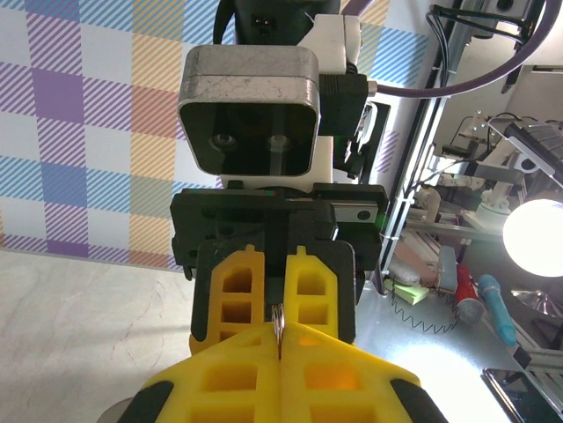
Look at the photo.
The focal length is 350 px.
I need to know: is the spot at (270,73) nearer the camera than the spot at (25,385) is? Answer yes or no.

Yes

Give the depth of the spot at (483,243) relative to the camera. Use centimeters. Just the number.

120.2

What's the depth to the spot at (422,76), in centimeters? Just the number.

65.7

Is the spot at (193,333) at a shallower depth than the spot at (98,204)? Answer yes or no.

Yes

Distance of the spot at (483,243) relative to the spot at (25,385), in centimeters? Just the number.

130.0

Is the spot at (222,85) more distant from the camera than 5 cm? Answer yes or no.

Yes

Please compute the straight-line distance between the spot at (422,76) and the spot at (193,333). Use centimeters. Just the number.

69.0

